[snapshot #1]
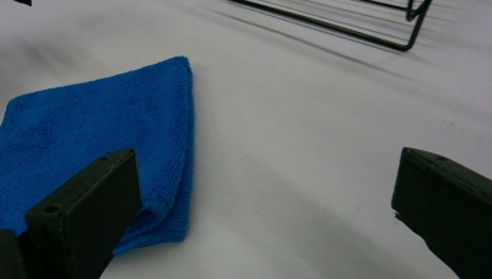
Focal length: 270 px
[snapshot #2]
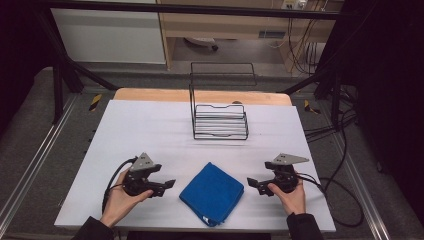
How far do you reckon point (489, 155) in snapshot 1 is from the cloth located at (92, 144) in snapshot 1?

24.6 centimetres.

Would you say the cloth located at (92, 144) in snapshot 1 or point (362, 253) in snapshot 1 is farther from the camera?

The cloth located at (92, 144) in snapshot 1.

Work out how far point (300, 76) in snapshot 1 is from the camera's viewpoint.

20.7 centimetres.

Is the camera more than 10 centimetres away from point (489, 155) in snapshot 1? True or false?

True.

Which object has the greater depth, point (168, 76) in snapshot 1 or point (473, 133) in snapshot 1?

Point (168, 76) in snapshot 1.

